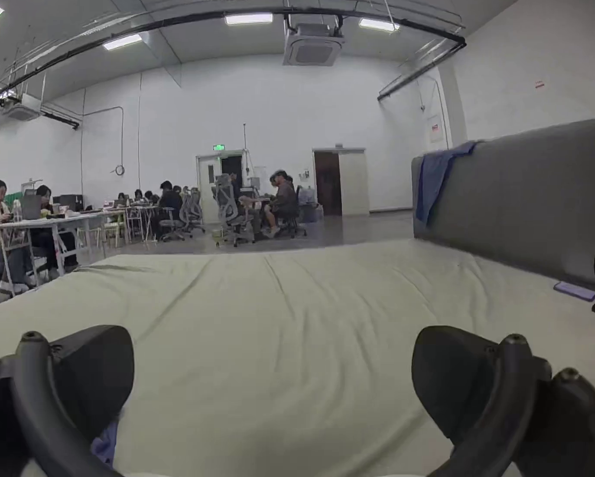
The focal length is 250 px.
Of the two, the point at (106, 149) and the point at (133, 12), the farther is the point at (106, 149).
